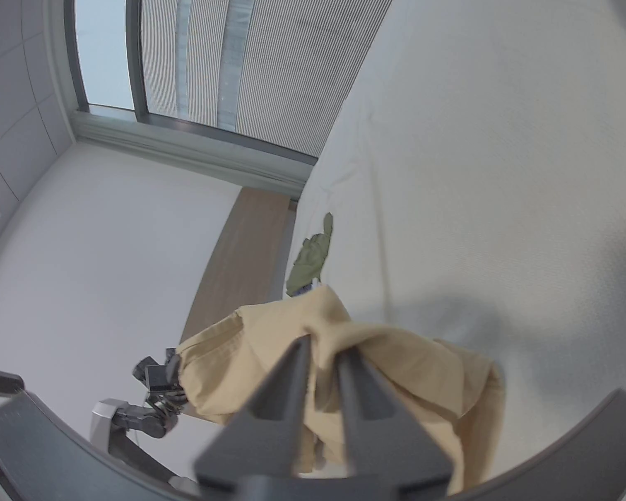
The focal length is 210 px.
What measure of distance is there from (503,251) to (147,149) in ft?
7.200

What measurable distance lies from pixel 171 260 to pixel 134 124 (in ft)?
3.973

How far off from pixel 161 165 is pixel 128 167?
0.305m

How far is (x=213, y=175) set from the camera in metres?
1.608

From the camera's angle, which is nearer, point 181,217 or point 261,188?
point 181,217

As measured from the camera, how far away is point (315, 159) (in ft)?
5.344

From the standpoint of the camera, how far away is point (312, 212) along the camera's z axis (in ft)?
3.147

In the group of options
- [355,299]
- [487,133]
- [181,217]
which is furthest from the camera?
[181,217]

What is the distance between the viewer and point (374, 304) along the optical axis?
294 mm

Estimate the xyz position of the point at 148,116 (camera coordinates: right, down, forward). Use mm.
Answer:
(-1462, -1111, 1377)

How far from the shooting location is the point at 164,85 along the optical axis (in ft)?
3.874

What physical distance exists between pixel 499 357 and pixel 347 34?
149.4 cm

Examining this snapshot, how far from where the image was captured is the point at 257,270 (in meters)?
1.296

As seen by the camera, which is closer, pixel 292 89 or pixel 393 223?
pixel 393 223

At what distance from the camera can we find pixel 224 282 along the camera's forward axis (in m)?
1.214

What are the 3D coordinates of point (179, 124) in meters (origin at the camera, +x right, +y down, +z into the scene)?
(-1.124, -1.007, 1.425)

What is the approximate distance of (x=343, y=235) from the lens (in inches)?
19.28

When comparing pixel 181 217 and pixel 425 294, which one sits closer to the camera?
pixel 425 294

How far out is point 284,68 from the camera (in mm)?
1075

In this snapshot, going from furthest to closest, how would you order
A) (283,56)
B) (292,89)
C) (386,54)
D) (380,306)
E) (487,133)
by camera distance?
(292,89) > (283,56) > (386,54) > (380,306) > (487,133)

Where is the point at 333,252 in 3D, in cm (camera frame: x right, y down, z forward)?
(5.2, 0.6, 53.2)

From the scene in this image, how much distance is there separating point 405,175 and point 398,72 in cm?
30.4

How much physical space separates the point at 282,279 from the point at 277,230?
356 mm
